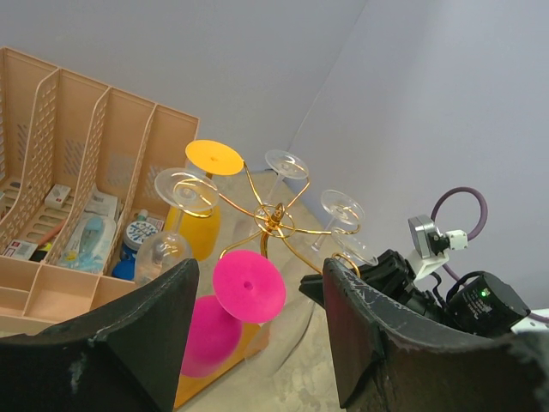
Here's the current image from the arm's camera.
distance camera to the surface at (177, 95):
0.78 metres
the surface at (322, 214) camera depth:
1.08 metres
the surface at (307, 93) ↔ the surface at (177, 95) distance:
0.43 metres
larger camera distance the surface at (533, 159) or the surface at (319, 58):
the surface at (319, 58)
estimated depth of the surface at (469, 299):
0.37 metres
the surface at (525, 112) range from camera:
0.68 metres
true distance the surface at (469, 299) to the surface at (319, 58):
0.80 metres
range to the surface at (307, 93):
1.04 metres
